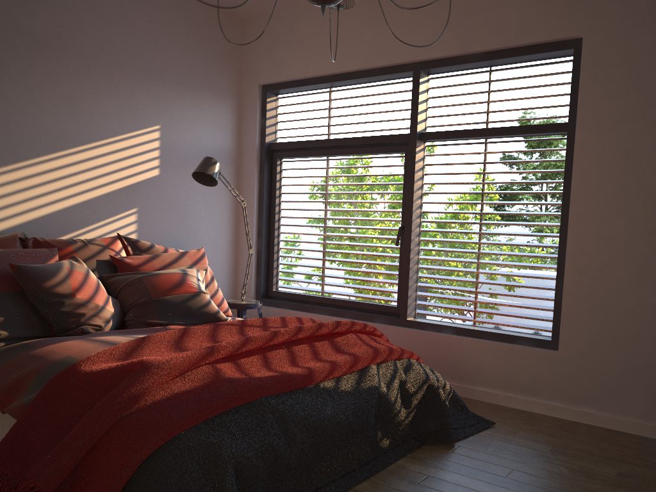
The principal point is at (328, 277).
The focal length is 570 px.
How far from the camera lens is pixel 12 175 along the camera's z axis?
3521 mm

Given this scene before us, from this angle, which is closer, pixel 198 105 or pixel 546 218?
pixel 546 218

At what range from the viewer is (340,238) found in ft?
15.5

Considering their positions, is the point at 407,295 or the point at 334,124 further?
the point at 334,124

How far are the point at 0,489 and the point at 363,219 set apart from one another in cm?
323

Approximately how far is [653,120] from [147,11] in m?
3.50

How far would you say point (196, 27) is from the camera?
4573mm

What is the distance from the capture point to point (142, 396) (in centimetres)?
200

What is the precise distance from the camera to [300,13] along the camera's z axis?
4.63m

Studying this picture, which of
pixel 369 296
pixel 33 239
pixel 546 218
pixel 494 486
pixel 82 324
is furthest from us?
pixel 369 296

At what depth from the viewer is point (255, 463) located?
6.55 feet

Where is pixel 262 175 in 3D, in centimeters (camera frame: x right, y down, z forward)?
(-57, -90, 502)

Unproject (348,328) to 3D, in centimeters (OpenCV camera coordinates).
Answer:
(11, 28, 309)

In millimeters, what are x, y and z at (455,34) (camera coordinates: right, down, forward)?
(868, -1655, 3874)

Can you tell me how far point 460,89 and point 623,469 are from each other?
2.65 m

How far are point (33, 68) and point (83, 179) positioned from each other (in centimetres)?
74

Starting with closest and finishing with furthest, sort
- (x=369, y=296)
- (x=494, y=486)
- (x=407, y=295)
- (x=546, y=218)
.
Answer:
(x=494, y=486)
(x=546, y=218)
(x=407, y=295)
(x=369, y=296)

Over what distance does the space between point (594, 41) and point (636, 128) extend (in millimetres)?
589

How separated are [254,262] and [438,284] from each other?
173 cm

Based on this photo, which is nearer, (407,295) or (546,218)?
(546,218)

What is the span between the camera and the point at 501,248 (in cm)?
393

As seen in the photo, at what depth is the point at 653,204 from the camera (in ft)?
10.6

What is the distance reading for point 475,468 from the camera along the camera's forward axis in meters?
2.76
